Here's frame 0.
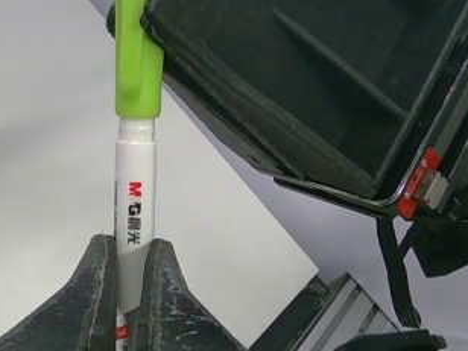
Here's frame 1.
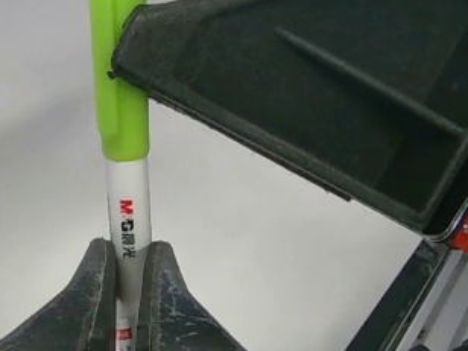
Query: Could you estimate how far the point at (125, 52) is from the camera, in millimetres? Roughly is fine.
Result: About 120 mm.
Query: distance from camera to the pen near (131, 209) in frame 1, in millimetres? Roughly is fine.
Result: 132 mm from the camera.
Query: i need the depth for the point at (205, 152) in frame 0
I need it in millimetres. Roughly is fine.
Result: The point at (205, 152) in frame 0 sits about 699 mm away.
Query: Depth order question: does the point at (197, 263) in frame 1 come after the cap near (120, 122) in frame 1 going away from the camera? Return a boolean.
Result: True
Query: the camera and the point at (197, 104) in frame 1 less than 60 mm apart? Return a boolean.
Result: False
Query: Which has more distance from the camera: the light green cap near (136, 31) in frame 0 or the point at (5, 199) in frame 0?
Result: The point at (5, 199) in frame 0 sits farther back.
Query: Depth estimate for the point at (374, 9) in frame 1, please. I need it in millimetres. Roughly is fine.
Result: Estimated at 138 mm.
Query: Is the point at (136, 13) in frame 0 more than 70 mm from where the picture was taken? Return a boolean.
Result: True
